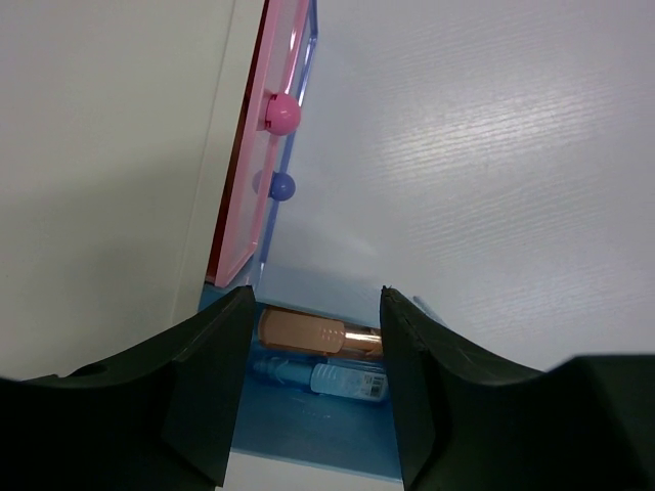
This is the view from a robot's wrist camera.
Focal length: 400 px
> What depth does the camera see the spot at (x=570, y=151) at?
302 mm
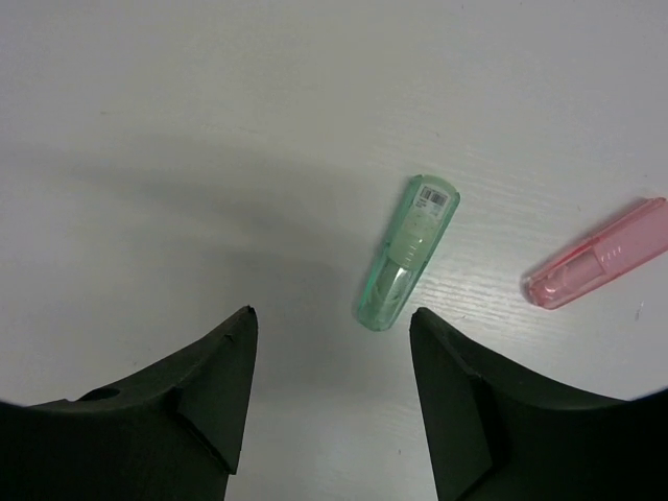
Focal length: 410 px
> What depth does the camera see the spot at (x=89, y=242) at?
224 mm
